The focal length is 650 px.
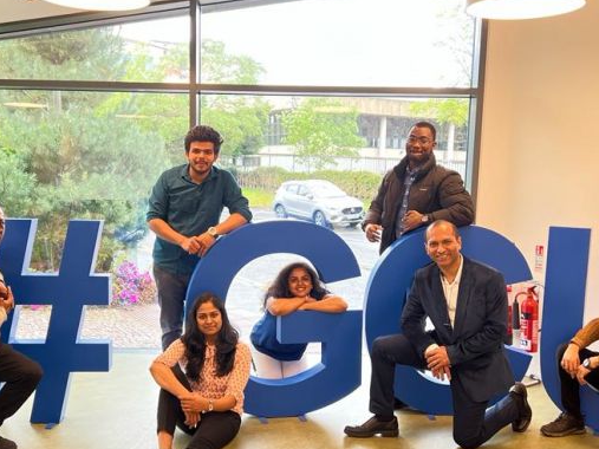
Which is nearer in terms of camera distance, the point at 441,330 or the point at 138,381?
the point at 441,330

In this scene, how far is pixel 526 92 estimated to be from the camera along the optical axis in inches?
200

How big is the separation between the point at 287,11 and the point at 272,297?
2.54 meters

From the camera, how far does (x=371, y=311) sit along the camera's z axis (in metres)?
3.91

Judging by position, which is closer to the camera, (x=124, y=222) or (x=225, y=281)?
(x=225, y=281)

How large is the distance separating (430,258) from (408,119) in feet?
6.05

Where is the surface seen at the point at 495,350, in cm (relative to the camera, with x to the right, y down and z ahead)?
(106, 68, 352)

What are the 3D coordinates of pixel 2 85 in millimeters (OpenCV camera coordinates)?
(-2343, -1094, 5104)

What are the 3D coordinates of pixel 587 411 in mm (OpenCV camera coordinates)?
(1656, 1079, 3754)

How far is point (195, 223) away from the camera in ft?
12.8

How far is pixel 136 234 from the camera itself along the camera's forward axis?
5.35m

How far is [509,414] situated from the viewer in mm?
3669

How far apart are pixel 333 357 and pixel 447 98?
252 centimetres

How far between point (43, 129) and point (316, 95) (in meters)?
2.21

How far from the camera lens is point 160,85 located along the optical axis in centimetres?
516

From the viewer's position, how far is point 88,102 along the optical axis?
5.21 m

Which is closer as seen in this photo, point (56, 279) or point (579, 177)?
point (56, 279)

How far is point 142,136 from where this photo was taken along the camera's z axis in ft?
17.3

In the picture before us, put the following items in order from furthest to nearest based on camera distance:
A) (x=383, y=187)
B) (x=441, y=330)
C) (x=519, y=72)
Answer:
(x=519, y=72), (x=383, y=187), (x=441, y=330)

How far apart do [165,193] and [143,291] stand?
1786mm

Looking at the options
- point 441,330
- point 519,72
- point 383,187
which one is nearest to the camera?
point 441,330

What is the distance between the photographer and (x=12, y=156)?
5173mm

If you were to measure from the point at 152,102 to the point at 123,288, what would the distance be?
156cm
